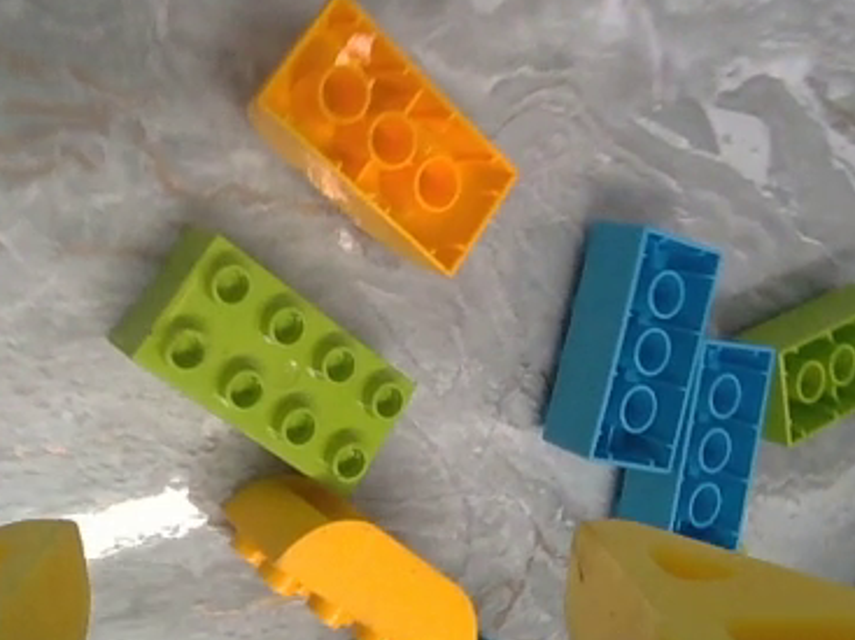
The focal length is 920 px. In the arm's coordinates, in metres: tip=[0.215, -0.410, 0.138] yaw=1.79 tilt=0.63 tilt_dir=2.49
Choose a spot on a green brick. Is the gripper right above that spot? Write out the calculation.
Green brick: pixel (220, 329)
Where the gripper would land: (57, 360)
Error right in the picture ≈ 0.029 m
Error up in the picture ≈ 0.007 m
Picture right, in the arm's axes = (cos(yaw), sin(yaw)) = (cos(1.79), sin(1.79)) = (-0.217, 0.976)
Picture up, in the arm's axes = (-sin(yaw), cos(yaw)) = (-0.976, -0.217)
Move = error right × picture right + error up × picture up = 0.029 × (-0.217, 0.976) + 0.007 × (-0.976, -0.217) = (-0.013, 0.027) m
Target = tip + move = (0.215, -0.410) + (-0.013, 0.027) = (0.202, -0.383) m
Length of the move = √((-0.013)² + 0.027²) = 0.030 m
Lined up (within 0.02 m)? 0.030 ≥ 0.02, so no
